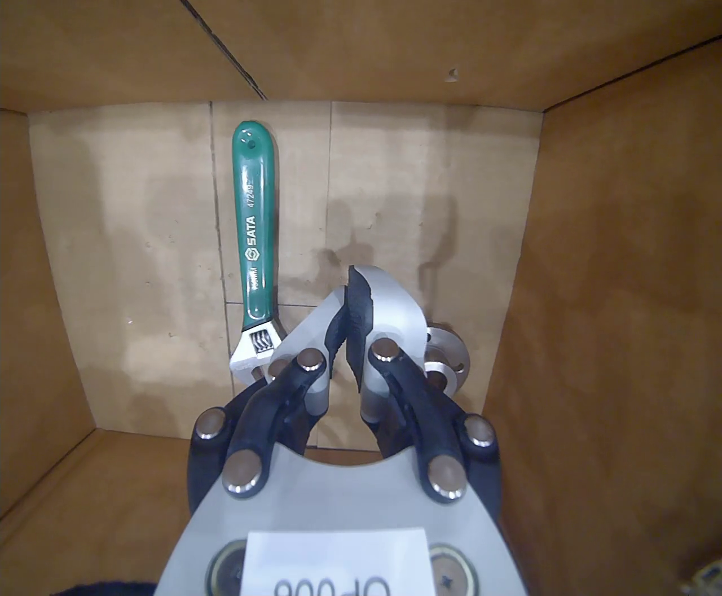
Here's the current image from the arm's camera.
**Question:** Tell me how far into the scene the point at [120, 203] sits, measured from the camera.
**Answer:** about 15.1 cm

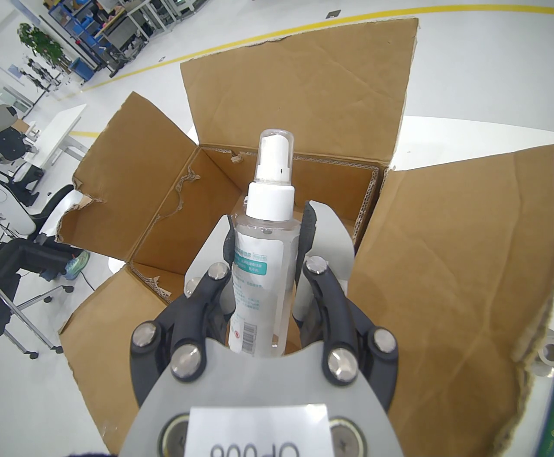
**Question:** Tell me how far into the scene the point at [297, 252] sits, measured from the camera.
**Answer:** about 11.2 cm

